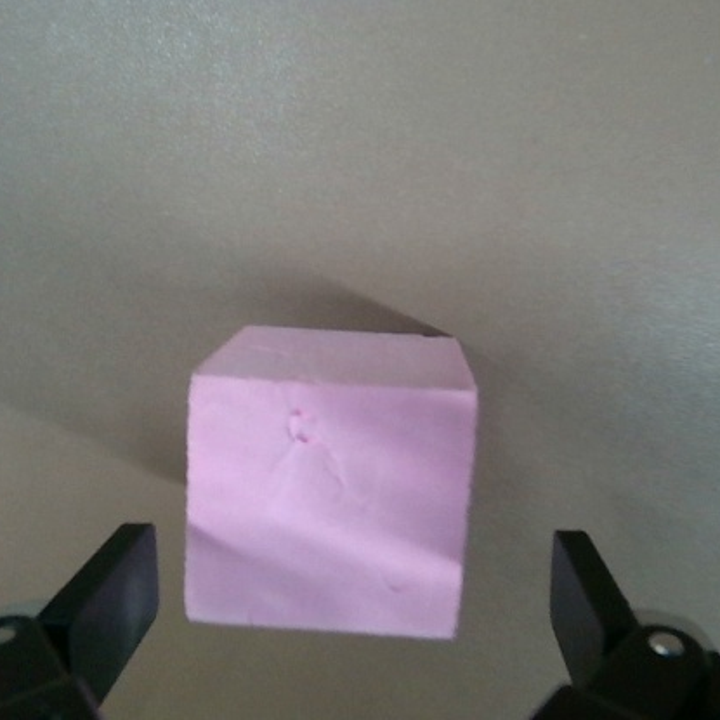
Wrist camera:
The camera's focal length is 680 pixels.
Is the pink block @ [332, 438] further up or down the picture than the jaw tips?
up
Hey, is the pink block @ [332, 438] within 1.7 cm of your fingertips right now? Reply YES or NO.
NO
